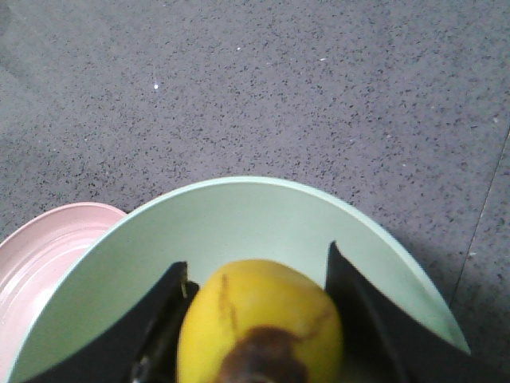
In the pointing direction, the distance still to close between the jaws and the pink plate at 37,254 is 20.2 cm.
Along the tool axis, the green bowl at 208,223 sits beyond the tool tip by 9.8 cm.
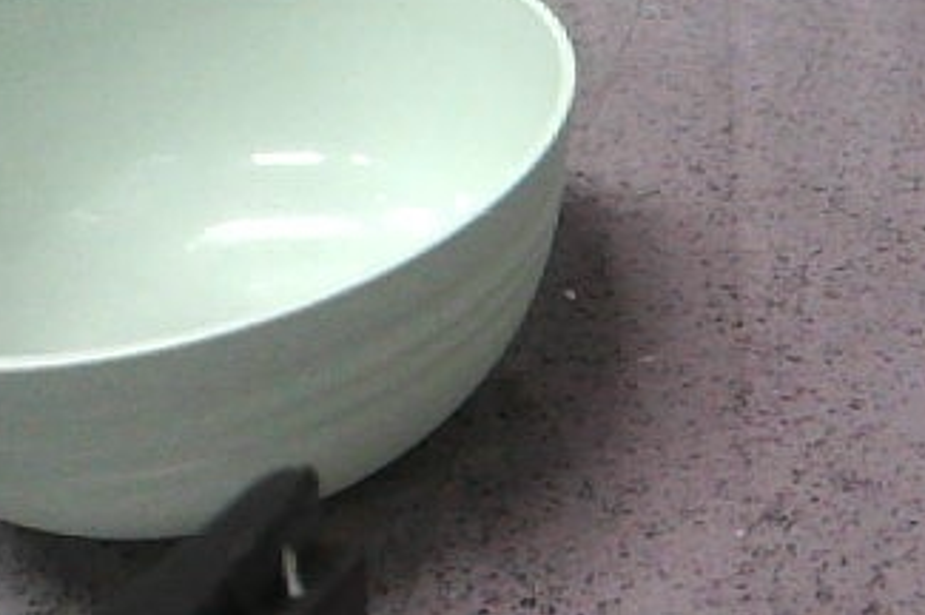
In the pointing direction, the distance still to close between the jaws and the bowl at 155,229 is 29.4 cm.
